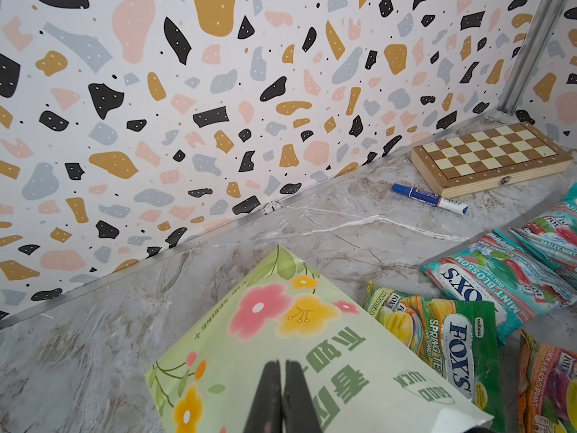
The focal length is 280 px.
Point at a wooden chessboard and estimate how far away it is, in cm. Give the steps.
Location: (487, 159)
Edge pixels: (421, 174), (555, 143)
Apparent span = sqrt((555 - 421)**2 + (174 - 143)**2) = 138 px
Physical span ~ 25.0 cm
Depth = focal length * physical span / apparent span = 280 * 25.0 / 138 = 50.7 cm
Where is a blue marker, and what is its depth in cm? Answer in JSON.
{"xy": [414, 192], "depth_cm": 52.7}
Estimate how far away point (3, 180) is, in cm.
37.8
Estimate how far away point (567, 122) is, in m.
0.601
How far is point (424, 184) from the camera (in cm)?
55.6
